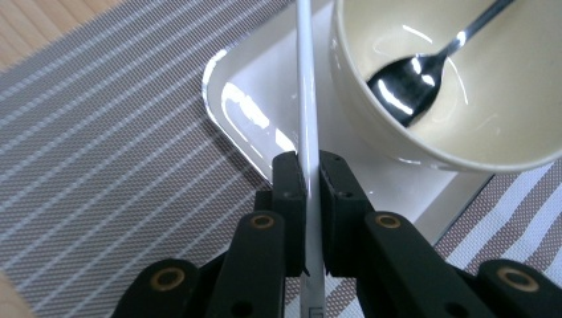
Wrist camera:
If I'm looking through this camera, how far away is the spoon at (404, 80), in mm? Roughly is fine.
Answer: I'd estimate 150 millimeters.
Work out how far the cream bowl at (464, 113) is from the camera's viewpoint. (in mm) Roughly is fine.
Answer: The depth is 168 millimeters.
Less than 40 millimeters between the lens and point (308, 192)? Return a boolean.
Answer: False
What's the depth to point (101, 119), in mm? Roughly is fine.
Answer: The camera is 160 millimeters from point (101, 119).
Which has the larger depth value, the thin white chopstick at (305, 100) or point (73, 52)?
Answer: Point (73, 52) is more distant.
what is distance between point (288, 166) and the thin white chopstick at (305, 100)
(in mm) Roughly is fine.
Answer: Best guess: 23 millimeters.
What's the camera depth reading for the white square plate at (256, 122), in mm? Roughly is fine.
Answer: Estimated at 167 millimeters.
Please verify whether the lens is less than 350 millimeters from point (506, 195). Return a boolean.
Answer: True
